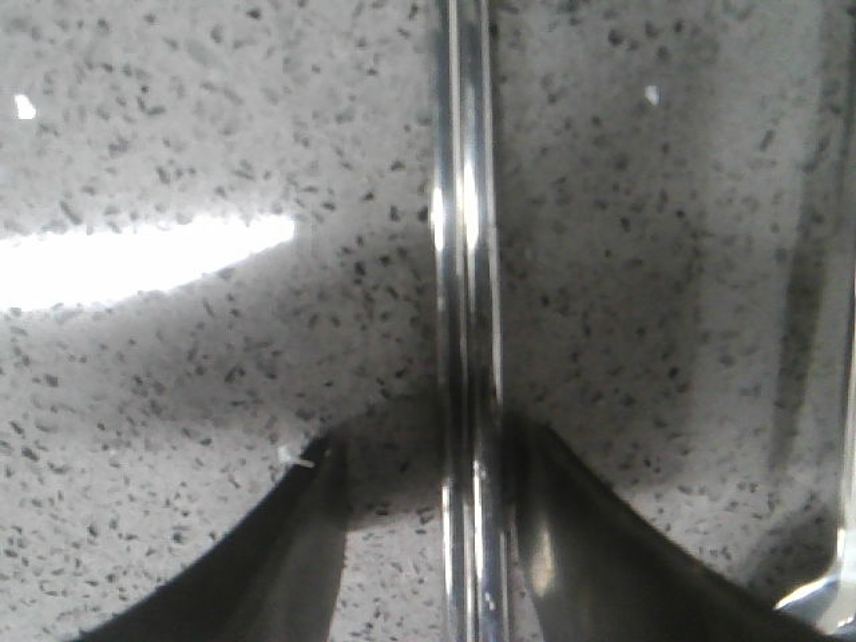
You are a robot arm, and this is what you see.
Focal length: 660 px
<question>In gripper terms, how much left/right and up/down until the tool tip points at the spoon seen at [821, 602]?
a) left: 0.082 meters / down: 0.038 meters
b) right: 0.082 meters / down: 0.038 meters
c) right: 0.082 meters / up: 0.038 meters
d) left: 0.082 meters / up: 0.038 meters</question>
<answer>b) right: 0.082 meters / down: 0.038 meters</answer>
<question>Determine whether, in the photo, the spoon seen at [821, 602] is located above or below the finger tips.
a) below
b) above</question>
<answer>a) below</answer>
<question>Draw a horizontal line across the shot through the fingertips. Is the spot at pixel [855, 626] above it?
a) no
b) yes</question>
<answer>a) no</answer>
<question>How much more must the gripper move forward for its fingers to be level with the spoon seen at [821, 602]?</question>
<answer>0.013 meters</answer>
